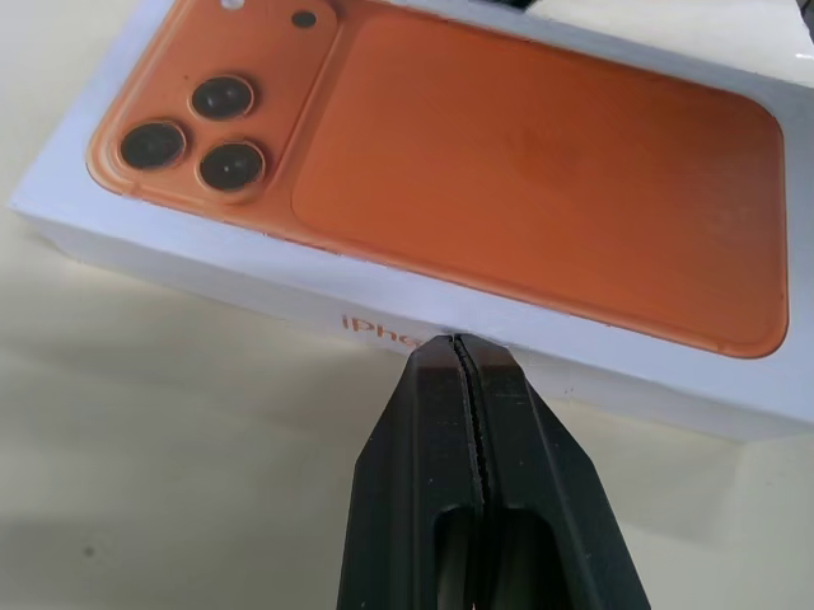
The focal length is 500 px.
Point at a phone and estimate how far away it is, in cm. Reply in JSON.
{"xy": [564, 181], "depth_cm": 10.2}
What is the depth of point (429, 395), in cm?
7.1
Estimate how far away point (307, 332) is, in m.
0.113
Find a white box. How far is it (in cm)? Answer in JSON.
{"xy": [631, 374], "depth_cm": 8.8}
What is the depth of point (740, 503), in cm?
10.8
